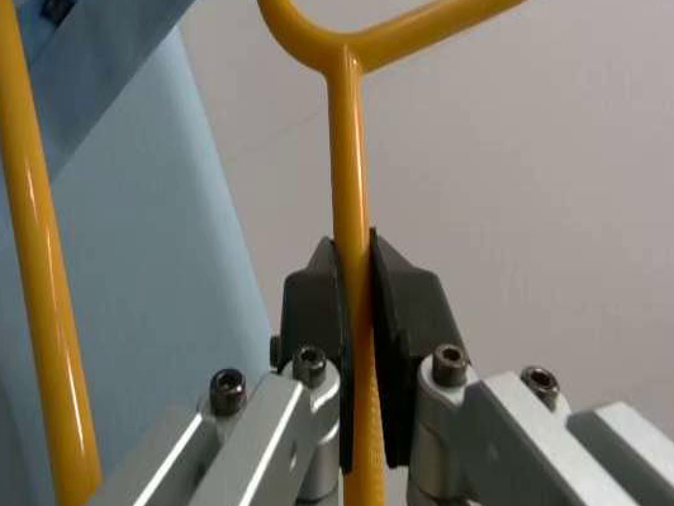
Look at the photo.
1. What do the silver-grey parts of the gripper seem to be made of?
Metal, probably aluminium
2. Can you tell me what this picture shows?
A robotic gripper with black fingertips is holding a glossy yellow-orange rod that branches at the top, with another similar rod and a blue surface on the left and a plain pale background behind.
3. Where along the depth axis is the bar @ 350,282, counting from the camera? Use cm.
12.3 cm
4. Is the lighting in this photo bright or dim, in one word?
Dim
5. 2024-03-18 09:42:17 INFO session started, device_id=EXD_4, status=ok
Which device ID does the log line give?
The device ID in the log line is EXD_4.
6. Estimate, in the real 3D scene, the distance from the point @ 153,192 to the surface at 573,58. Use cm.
72.6 cm
